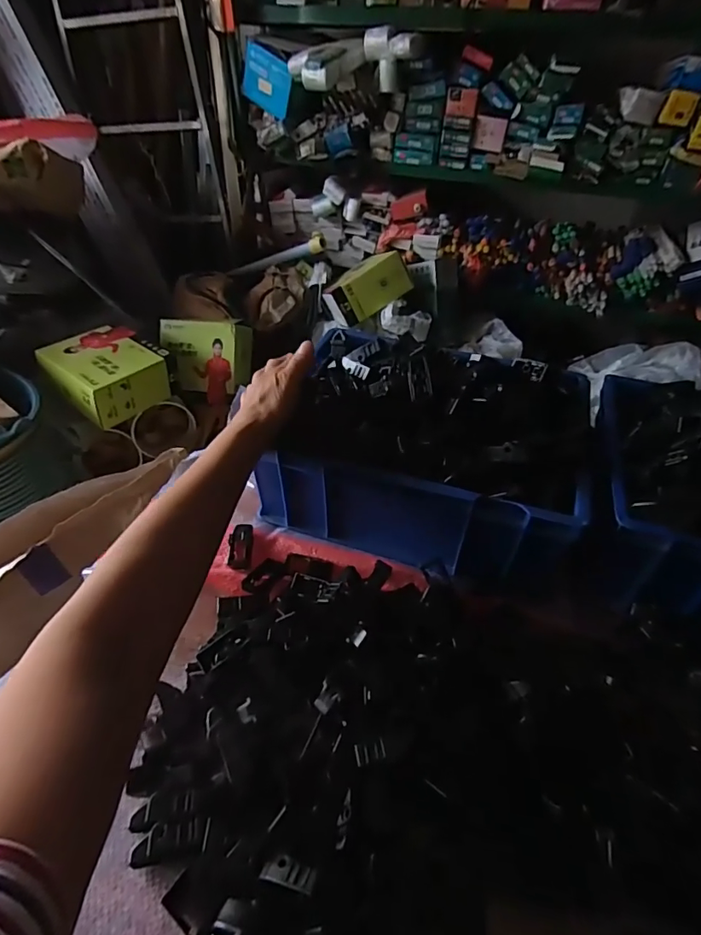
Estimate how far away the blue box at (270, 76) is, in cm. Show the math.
Edge pixels: (249, 40), (283, 121)
Physical span ~ 26.4 cm
Span in pixels = sqrt((283 - 249)**2 + (121 - 40)**2) = 88 px
Focal length ~ 480 px
Depth = focal length * physical span / span in pixels = 480 * 26.4 / 88 = 144.0 cm
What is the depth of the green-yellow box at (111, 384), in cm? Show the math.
Edge pixels: (71, 403), (161, 355)
Physical span ~ 26.8 cm
Span in pixels = sqrt((161 - 71)**2 + (403 - 355)**2) = 102 px
Depth = focal length * physical span / span in pixels = 480 * 26.8 / 102 = 126.1 cm
